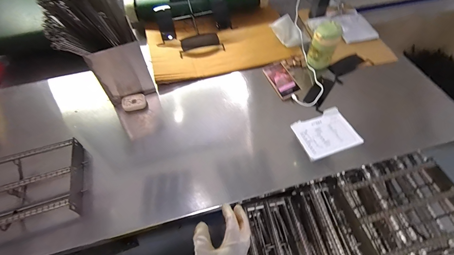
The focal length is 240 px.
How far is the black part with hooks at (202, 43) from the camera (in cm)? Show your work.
Edge pixels: (179, 51), (223, 43)
Actual size parallel to the image plane ≈ 17.3 cm
Apparent size = √((223 − 179)² + (51 − 43)²) = 45 px
Depth = focal length × actual size ÷ apparent size = 240 × 17.3 ÷ 45 = 92.3 cm
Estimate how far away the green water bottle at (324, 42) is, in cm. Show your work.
Edge pixels: (333, 21), (312, 68)
Actual size parallel to the image plane ≈ 18.2 cm
Apparent size = √((333 − 312)² + (68 − 21)²) = 51 px
Depth = focal length × actual size ÷ apparent size = 240 × 18.2 ÷ 51 = 85.6 cm
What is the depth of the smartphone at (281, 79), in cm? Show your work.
Edge pixels: (267, 65), (290, 98)
Actual size parallel to the image plane ≈ 13.9 cm
Apparent size = √((290 − 267)² + (98 − 65)²) = 40 px
Depth = focal length × actual size ÷ apparent size = 240 × 13.9 ÷ 40 = 83.4 cm
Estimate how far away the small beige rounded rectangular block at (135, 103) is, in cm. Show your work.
Edge pixels: (121, 105), (146, 100)
Actual size parallel to the image plane ≈ 8.5 cm
Apparent size = √((146 − 121)² + (105 − 100)²) = 25 px
Depth = focal length × actual size ÷ apparent size = 240 × 8.5 ÷ 25 = 81.6 cm
